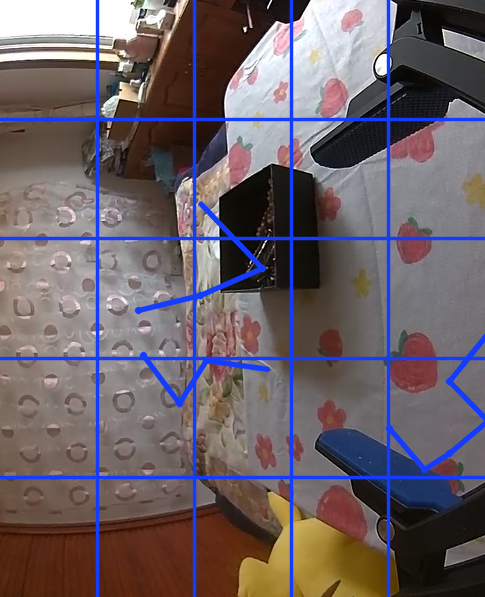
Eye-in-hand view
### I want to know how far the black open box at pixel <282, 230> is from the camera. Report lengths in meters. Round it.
0.3 metres

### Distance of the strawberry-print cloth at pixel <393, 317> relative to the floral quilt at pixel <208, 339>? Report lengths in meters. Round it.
1.1 metres

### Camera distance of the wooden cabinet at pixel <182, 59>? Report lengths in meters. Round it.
1.2 metres

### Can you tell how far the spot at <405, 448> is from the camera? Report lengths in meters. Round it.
0.2 metres

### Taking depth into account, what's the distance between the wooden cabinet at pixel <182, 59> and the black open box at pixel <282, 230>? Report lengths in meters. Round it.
1.5 metres

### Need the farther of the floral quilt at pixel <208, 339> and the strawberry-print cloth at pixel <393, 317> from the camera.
The floral quilt

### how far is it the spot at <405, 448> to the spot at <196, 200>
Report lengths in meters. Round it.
1.3 metres

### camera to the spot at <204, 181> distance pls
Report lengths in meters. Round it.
1.3 metres

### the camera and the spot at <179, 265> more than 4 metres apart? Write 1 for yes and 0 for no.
0

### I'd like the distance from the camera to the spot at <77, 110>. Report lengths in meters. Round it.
1.7 metres

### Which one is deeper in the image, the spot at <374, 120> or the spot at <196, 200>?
The spot at <196, 200>

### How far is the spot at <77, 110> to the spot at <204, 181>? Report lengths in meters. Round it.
1.3 metres

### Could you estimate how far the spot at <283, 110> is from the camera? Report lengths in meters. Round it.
0.4 metres

